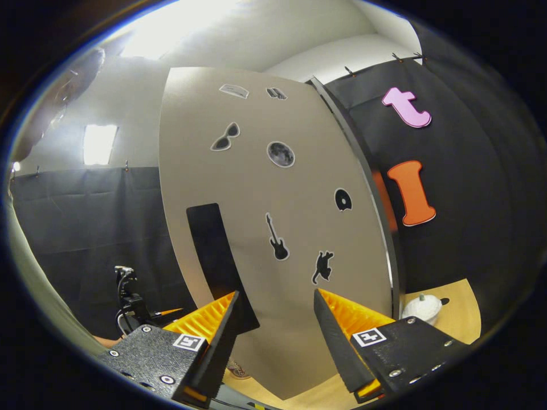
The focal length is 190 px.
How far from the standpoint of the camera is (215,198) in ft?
0.524

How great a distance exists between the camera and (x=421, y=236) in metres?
0.541

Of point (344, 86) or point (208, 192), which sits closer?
point (208, 192)

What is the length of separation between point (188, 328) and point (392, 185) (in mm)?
780

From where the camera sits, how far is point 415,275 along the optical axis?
0.544 meters

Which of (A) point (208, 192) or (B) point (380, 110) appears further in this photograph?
(B) point (380, 110)

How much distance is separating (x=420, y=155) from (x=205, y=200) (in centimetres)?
77.7

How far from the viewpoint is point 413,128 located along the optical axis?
1.705 ft

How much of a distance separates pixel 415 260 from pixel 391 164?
18.31 inches

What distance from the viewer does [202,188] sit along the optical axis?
15.5cm

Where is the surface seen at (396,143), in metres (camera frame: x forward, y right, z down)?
(0.588, 0.504, -0.290)

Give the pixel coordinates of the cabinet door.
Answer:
(271,228)

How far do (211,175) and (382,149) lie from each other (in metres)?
0.732

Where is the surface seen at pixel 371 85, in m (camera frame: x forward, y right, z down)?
(0.603, 0.475, -0.662)

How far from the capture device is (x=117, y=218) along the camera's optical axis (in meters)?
0.635

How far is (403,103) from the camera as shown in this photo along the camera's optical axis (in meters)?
0.525

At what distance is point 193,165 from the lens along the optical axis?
15.6 cm
